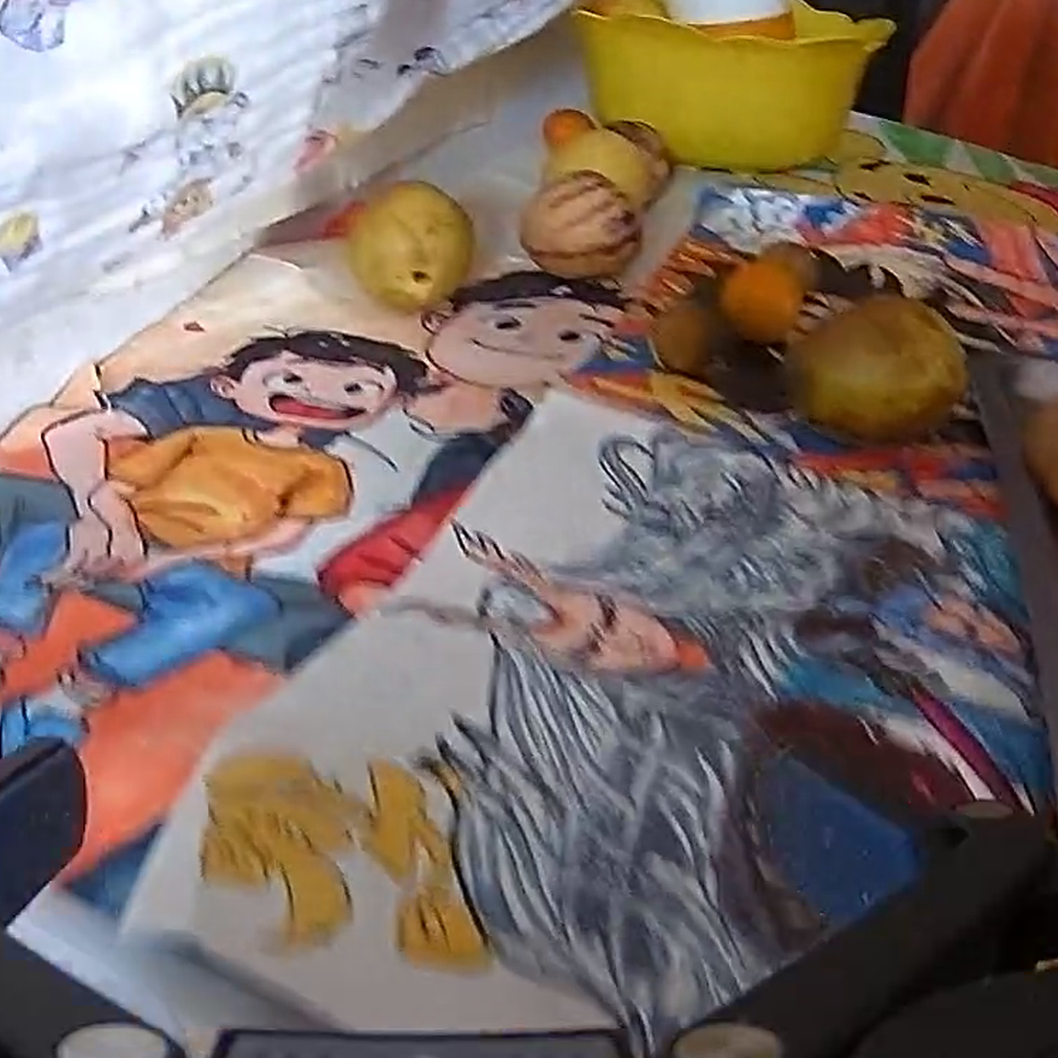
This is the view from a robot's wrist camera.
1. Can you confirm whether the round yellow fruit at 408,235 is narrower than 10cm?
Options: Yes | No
Yes
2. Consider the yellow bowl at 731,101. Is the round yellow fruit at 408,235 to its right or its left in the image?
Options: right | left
left
